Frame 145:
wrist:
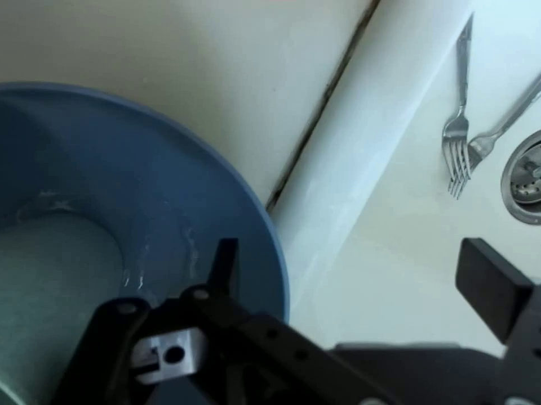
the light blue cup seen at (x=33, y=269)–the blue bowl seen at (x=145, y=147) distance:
7.0 cm
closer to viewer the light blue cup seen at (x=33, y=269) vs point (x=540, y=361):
point (x=540, y=361)
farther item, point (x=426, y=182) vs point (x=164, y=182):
point (x=426, y=182)
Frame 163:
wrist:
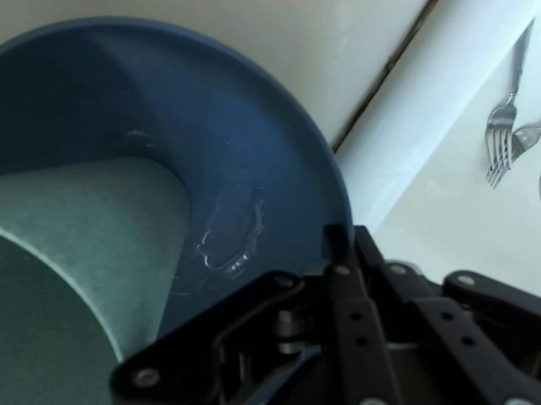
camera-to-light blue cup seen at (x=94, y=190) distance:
13.1 cm
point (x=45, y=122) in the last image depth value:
17.6 cm
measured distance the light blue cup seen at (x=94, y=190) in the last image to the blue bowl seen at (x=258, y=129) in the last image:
7.7 cm
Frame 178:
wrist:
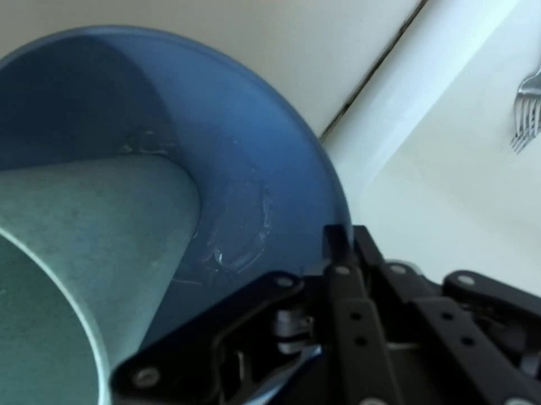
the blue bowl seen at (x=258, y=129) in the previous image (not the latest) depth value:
18.2 cm
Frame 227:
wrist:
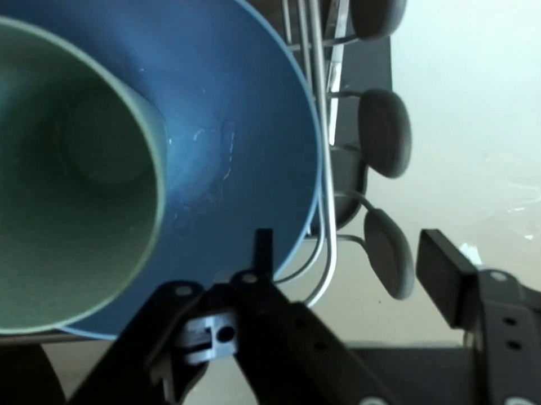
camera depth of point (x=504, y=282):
12.0 cm
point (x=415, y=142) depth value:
30.2 cm
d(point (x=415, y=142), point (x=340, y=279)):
12.5 cm
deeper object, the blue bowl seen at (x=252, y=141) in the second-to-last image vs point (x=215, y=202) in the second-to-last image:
point (x=215, y=202) in the second-to-last image
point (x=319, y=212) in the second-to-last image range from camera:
18.2 cm
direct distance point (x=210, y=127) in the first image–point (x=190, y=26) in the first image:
4.8 cm
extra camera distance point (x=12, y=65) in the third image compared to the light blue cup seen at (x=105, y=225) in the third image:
3.2 cm
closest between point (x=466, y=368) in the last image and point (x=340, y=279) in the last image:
point (x=466, y=368) in the last image
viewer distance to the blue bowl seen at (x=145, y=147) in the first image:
18.3 cm
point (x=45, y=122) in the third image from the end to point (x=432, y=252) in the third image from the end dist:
40.2 cm
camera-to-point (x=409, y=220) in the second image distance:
43.9 cm
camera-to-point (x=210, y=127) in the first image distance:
21.2 cm
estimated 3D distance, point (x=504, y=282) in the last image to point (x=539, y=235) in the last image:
24.0 cm
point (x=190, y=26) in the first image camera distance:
19.9 cm
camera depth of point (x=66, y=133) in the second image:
18.4 cm
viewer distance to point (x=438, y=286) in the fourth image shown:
14.8 cm
